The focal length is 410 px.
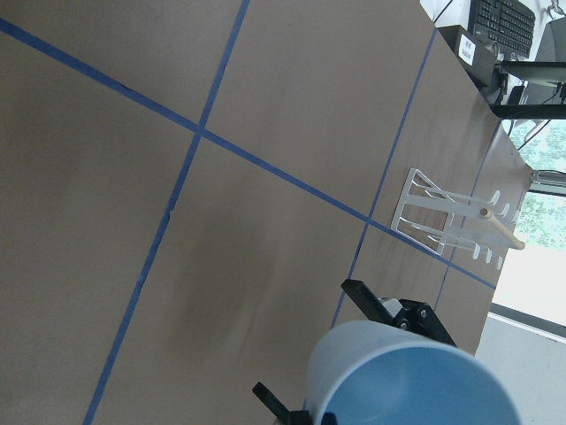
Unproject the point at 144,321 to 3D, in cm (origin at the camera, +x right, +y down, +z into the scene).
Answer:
(-16.4, 12.6, 48.6)

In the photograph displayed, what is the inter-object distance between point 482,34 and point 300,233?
33.70 inches

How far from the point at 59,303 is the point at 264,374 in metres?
0.344

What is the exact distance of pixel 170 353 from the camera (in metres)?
0.519

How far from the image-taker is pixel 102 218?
429 millimetres

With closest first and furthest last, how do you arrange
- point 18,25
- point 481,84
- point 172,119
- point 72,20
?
1. point 18,25
2. point 72,20
3. point 172,119
4. point 481,84

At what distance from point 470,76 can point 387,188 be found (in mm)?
455

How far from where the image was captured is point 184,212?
494 mm

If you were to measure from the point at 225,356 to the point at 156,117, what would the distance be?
1.116 ft

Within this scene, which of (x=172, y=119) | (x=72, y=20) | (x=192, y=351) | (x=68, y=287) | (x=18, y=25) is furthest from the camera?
(x=192, y=351)

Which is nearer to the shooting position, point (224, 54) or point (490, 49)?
point (224, 54)

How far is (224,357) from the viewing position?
58.2 cm

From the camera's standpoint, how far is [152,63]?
1.425 ft

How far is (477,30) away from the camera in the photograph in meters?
1.079

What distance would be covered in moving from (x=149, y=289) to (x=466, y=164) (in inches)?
32.29

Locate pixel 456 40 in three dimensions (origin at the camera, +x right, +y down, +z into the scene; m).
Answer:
(0.392, -0.394, 0.928)

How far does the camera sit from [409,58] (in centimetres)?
75.1

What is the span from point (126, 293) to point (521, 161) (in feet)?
4.024

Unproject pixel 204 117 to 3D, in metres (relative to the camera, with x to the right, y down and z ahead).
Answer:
(-0.093, -0.116, 0.489)

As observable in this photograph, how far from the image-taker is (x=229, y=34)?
0.490 meters

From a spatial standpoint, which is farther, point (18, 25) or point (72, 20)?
point (72, 20)

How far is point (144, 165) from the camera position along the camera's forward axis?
450 mm

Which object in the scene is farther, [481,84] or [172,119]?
[481,84]
